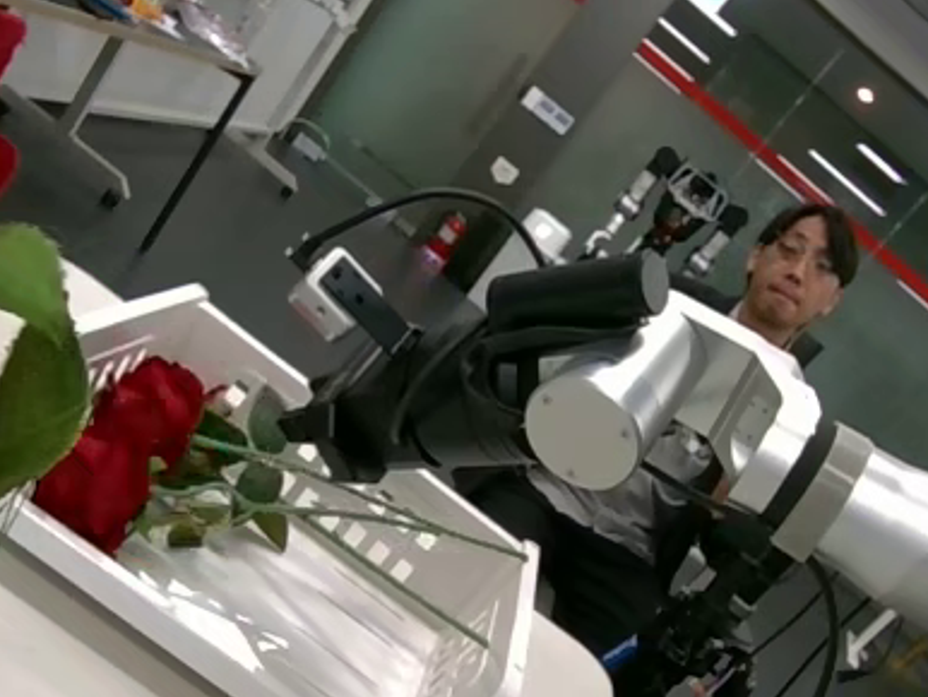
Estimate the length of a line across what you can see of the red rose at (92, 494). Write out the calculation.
Real size ≈ 6.0 cm
Endpoints: (71, 527), (126, 445)
Size in the image = sqrt((126 - 71)^2 + (527 - 445)^2) = 99 px
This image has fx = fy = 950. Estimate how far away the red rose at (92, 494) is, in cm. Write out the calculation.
Depth = focal length * real size / size in the image = 950 * 6.0 / 99 = 57.6 cm
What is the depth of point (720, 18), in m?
5.330
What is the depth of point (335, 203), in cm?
553.4
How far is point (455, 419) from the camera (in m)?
0.528
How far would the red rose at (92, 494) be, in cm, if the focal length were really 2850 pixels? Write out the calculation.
Depth = focal length * real size / size in the image = 2850 * 6.0 / 99 = 172.7 cm
